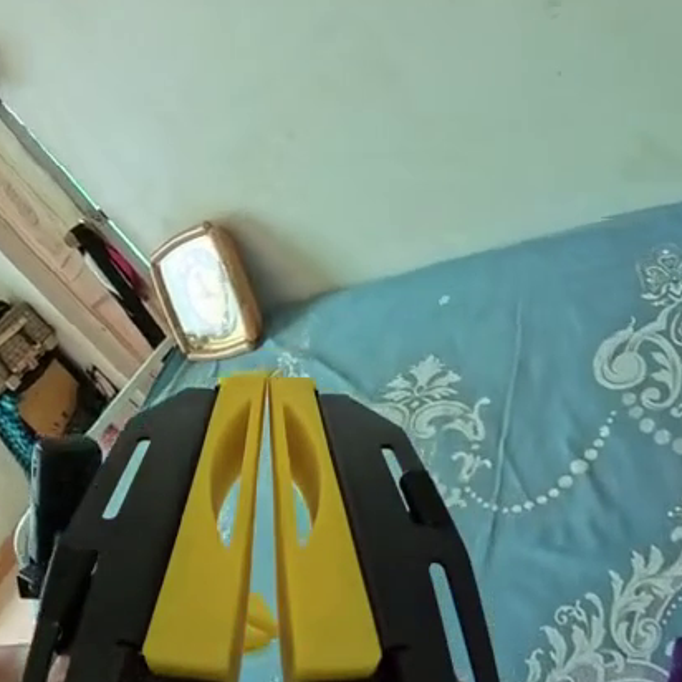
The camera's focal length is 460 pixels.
the spot at (x=2, y=543)/the spot at (x=321, y=9) closer to camera: the spot at (x=321, y=9)
the spot at (x=7, y=495)/the spot at (x=671, y=422) closer to camera: the spot at (x=671, y=422)
the spot at (x=492, y=298)/the spot at (x=187, y=259) closer to camera: the spot at (x=492, y=298)
the spot at (x=613, y=449) range from camera: 51.1 cm
